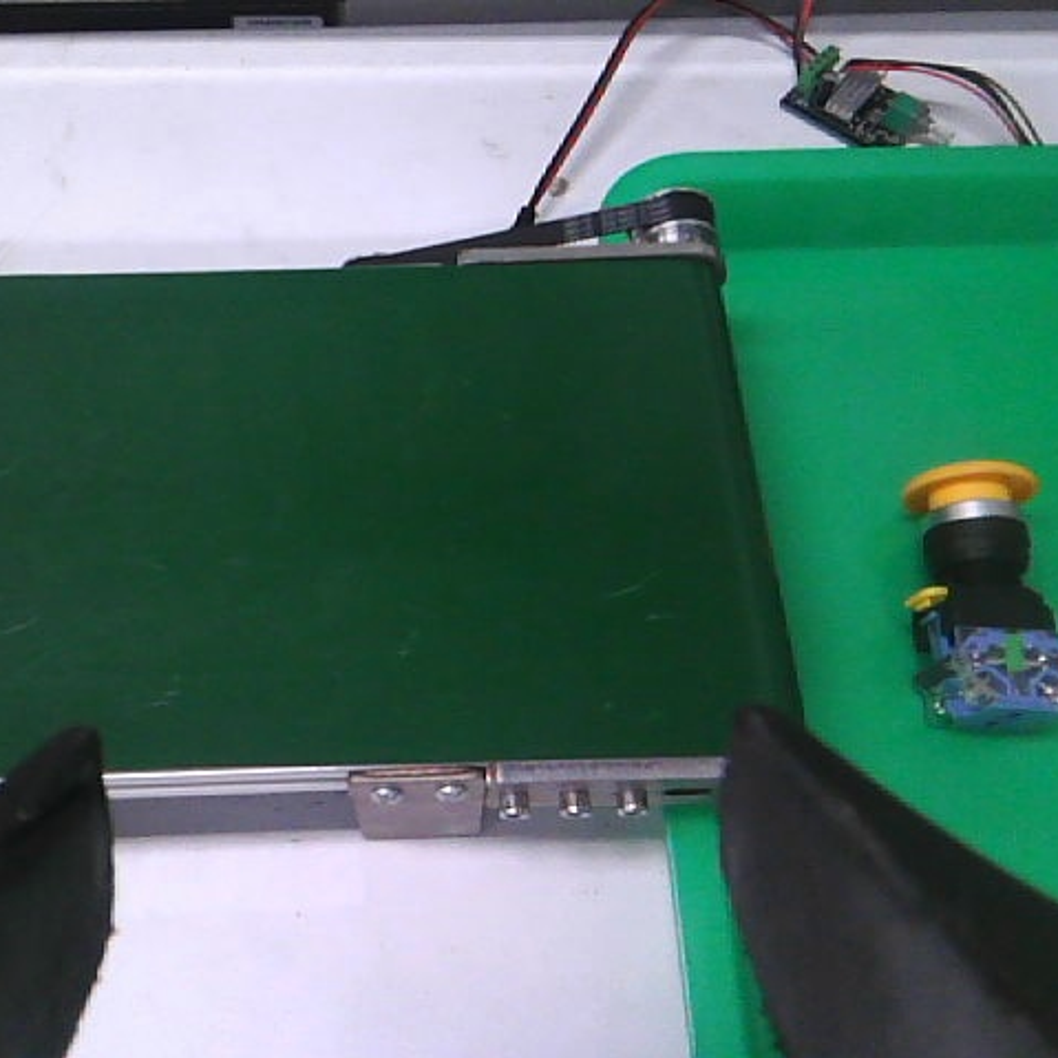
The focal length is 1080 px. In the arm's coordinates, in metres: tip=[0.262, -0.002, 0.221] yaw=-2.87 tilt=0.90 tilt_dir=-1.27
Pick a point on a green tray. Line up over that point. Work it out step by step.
Green tray: pixel (880, 396)
Spot straight below the gripper: (471, 1018)
Error right in the image ~ 0.147 m
Error up in the image ~ 0.188 m
Image right, in the arm's axes = (cos(yaw), sin(yaw)) = (cos(-2.87), sin(-2.87)) = (-0.963, -0.268)
Image up, in the arm's axes = (-sin(yaw), cos(yaw)) = (0.268, -0.963)
Move = error right * image right + error up * image up = 0.147 * (-0.963, -0.268) + 0.188 * (0.268, -0.963) = (-0.091, -0.220) m
Target = tip + move = (0.262, -0.002) + (-0.091, -0.220) = (0.171, -0.222) m
Distance to move = sqrt((-0.091)**2 + (-0.220)**2) = 0.238 m
Lined up already (within 0.02 m)? 0.238 >= 0.02, so no
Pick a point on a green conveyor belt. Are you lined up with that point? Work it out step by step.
Green conveyor belt: pixel (217, 517)
Spot straight below the gripper: (471, 1018)
Error right in the image ~ -0.060 m
Error up in the image ~ 0.110 m
Image right, in the arm's axes = (cos(yaw), sin(yaw)) = (cos(-2.87), sin(-2.87)) = (-0.963, -0.268)
Image up, in the arm's axes = (-sin(yaw), cos(yaw)) = (0.268, -0.963)
Move = error right * image right + error up * image up = -0.060 * (-0.963, -0.268) + 0.110 * (0.268, -0.963) = (0.087, -0.090) m
Target = tip + move = (0.262, -0.002) + (0.087, -0.090) = (0.349, -0.092) m
Distance to move = sqrt(0.087**2 + (-0.090)**2) = 0.125 m
Lined up (within 0.02 m)? 0.125 >= 0.02, so no
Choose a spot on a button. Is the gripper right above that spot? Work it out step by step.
Button: pixel (984, 601)
Spot straight below the gripper: (471, 1018)
Error right in the image ~ 0.149 m
Error up in the image ~ 0.101 m
Image right, in the arm's axes = (cos(yaw), sin(yaw)) = (cos(-2.87), sin(-2.87)) = (-0.963, -0.268)
Image up, in the arm's axes = (-sin(yaw), cos(yaw)) = (0.268, -0.963)
Move = error right * image right + error up * image up = 0.149 * (-0.963, -0.268) + 0.101 * (0.268, -0.963) = (-0.116, -0.137) m
Target = tip + move = (0.262, -0.002) + (-0.116, -0.137) = (0.146, -0.139) m
Distance to move = sqrt((-0.116)**2 + (-0.137)**2) = 0.180 m
Lined up (within 0.02 m)? 0.180 >= 0.02, so no
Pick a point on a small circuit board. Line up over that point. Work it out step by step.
Small circuit board: pixel (855, 96)
Spot straight below the gripper: (471, 1018)
Error right in the image ~ 0.163 m
Error up in the image ~ 0.319 m
Image right, in the arm's axes = (cos(yaw), sin(yaw)) = (cos(-2.87), sin(-2.87)) = (-0.963, -0.268)
Image up, in the arm's axes = (-sin(yaw), cos(yaw)) = (0.268, -0.963)
Move = error right * image right + error up * image up = 0.163 * (-0.963, -0.268) + 0.319 * (0.268, -0.963) = (-0.071, -0.351) m
Target = tip + move = (0.262, -0.002) + (-0.071, -0.351) = (0.191, -0.353) m
Distance to move = sqrt((-0.071)**2 + (-0.351)**2) = 0.358 m
Lined up already (within 0.02 m)? 0.358 >= 0.02, so no
